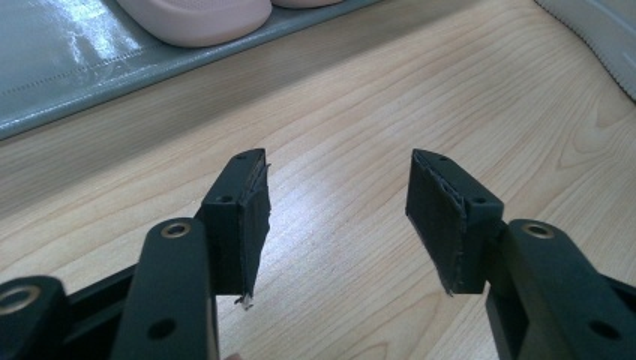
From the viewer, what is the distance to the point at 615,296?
0.177ft

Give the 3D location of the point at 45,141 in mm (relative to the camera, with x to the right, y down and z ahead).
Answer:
(-146, -21, 172)

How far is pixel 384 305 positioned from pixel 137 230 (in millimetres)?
128

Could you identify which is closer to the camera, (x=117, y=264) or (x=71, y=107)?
(x=117, y=264)

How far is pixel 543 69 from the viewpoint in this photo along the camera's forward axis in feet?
0.937

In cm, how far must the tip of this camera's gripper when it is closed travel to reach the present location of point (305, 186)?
7.7

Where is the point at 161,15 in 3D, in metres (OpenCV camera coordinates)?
(-0.094, -0.098, 0.193)

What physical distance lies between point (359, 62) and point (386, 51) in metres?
0.029

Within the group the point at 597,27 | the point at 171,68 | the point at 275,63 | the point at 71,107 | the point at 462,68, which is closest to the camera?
the point at 71,107

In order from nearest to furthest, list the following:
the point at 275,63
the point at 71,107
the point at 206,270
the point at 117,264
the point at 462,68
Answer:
the point at 206,270 < the point at 117,264 < the point at 71,107 < the point at 275,63 < the point at 462,68

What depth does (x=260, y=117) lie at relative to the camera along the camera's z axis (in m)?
0.205

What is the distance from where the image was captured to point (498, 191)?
0.210 m

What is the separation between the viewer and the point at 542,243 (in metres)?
0.067

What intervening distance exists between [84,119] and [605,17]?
428mm

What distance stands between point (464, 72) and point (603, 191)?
13.0cm

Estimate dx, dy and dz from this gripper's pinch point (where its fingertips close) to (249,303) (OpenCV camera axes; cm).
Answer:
(-4.1, 5.5, 3.9)

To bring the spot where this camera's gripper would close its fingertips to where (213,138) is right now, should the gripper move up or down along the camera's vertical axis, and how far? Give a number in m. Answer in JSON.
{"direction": "up", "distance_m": 0.026}

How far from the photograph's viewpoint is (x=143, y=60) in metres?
0.203

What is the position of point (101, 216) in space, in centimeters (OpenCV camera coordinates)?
(-10.6, 1.8, 15.9)

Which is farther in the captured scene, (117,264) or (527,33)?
(527,33)

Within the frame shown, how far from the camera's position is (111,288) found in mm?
69

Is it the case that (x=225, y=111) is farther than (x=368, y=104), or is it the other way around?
(x=368, y=104)

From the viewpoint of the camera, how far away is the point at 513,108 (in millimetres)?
253

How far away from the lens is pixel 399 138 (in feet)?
0.712

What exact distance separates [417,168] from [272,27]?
0.183 meters

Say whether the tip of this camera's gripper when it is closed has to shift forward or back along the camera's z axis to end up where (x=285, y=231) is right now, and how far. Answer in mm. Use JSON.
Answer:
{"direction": "forward", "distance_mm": 60}

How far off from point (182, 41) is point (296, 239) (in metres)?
0.142
